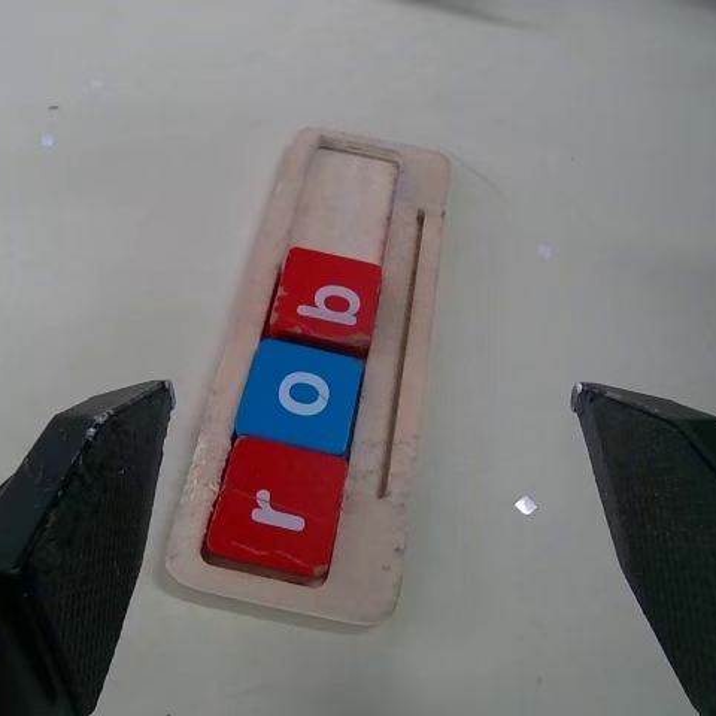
| the wooden tray physical width (centimetres) | 6.0 |
| camera range to the wooden tray (centimetres) | 20.8 |
